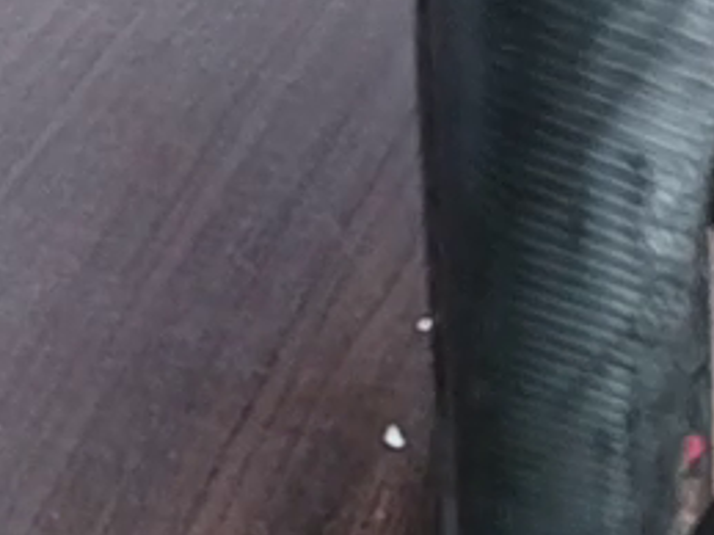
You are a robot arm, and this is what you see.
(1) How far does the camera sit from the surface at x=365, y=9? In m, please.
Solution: Roughly 0.211 m from the viewpoint.
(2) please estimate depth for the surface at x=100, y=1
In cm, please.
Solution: Approximately 22.3 cm.
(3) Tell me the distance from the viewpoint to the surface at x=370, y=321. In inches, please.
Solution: Its depth is about 6.1 in.
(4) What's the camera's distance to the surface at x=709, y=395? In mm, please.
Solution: It's about 140 mm away.
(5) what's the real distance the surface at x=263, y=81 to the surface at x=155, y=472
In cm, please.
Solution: The distance is about 9.1 cm.
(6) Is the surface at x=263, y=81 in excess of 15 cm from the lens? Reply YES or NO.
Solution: YES
